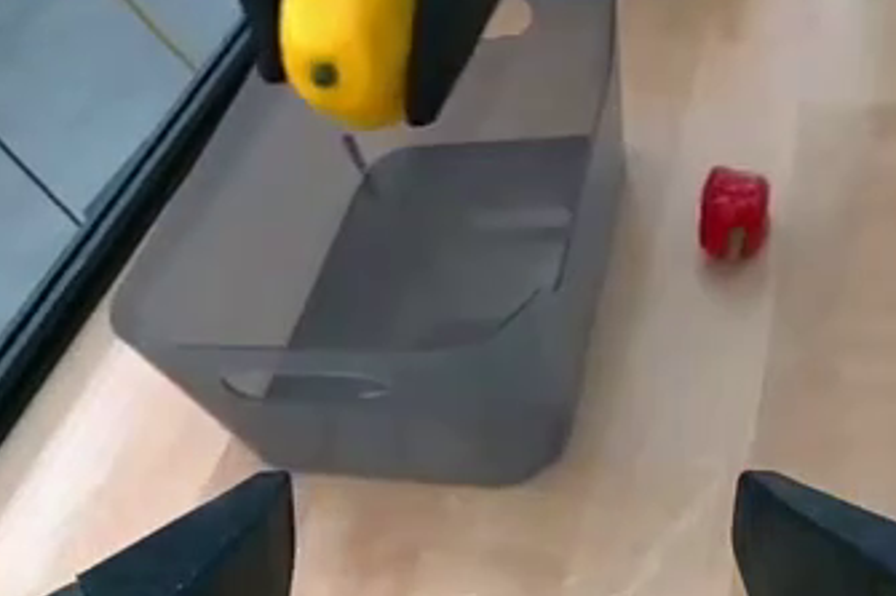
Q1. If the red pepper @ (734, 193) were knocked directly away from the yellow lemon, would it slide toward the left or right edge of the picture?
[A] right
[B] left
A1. [A]

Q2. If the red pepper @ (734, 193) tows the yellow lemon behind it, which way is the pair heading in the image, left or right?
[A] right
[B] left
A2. [A]

